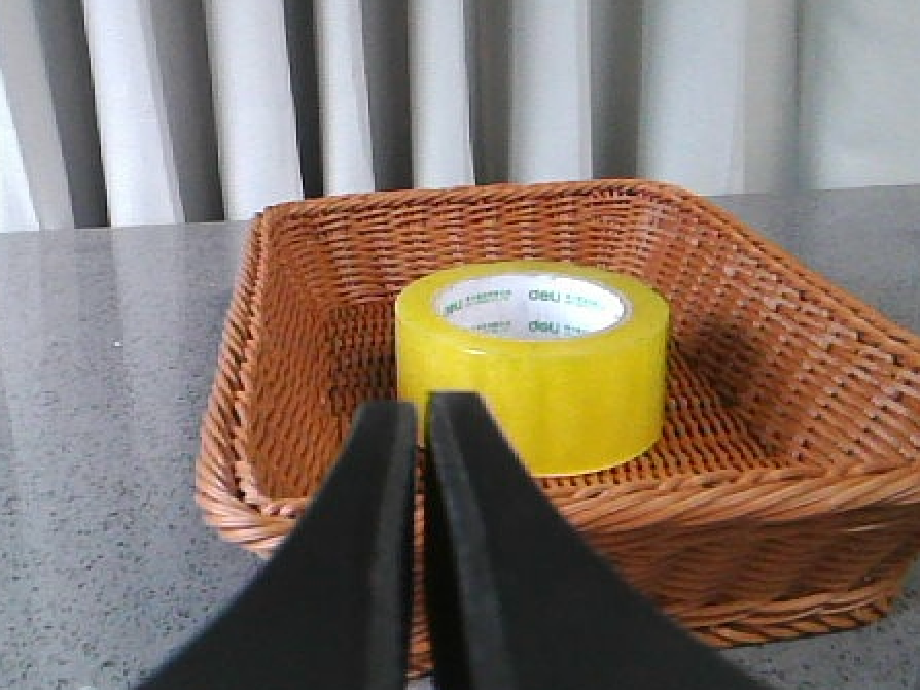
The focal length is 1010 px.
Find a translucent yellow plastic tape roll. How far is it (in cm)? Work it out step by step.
Location: (556, 342)
Edge pixels: (398, 368), (665, 368)
Span in the image = 665 − 398 = 267 px
Real span ≈ 10.4 cm
Depth = focal length × real span / span in the image = 1010 × 10.4 / 267 = 39.3 cm
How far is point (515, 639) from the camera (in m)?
0.07
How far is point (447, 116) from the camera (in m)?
0.74
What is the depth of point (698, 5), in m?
0.74
